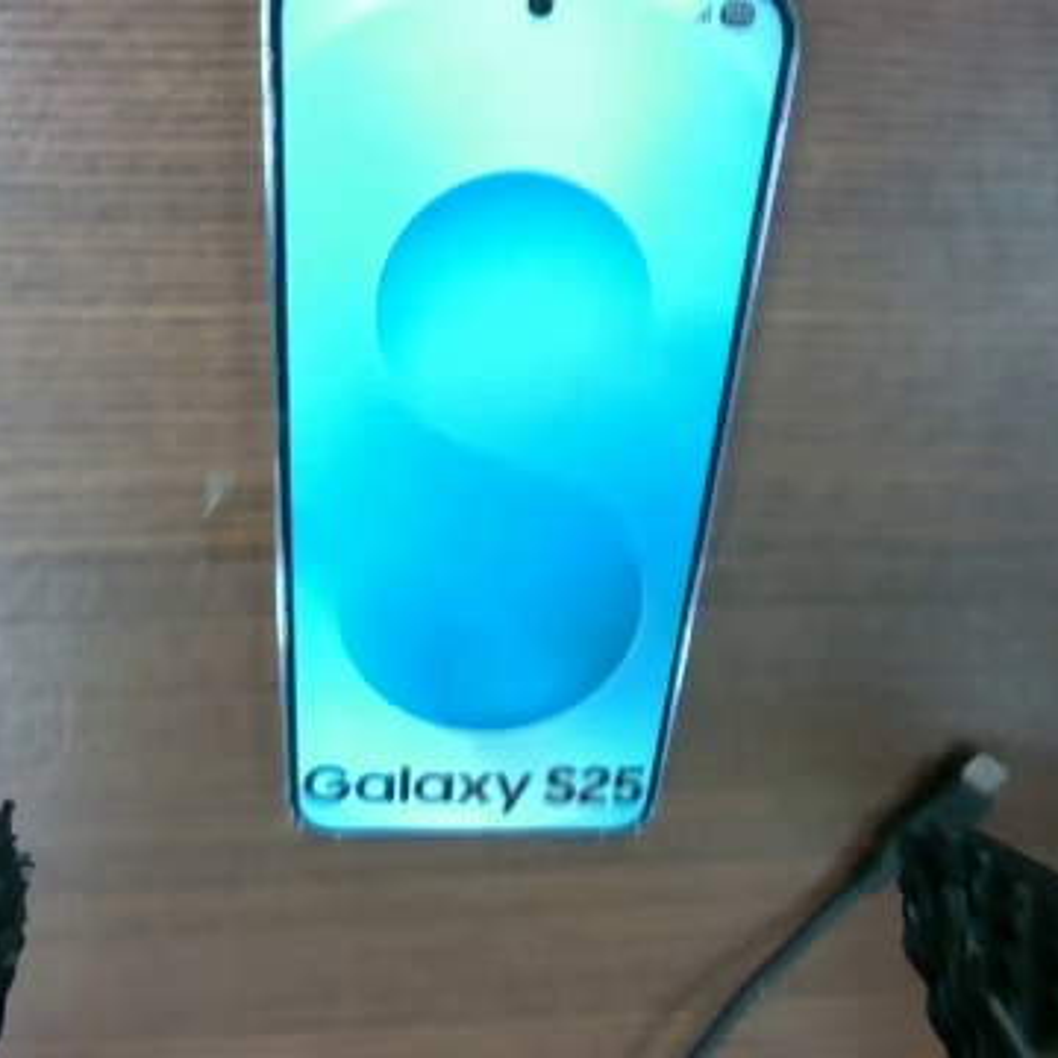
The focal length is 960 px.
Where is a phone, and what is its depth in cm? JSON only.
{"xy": [524, 145], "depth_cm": 12.9}
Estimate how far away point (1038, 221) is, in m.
0.150
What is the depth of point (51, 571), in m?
0.158
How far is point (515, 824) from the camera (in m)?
0.186
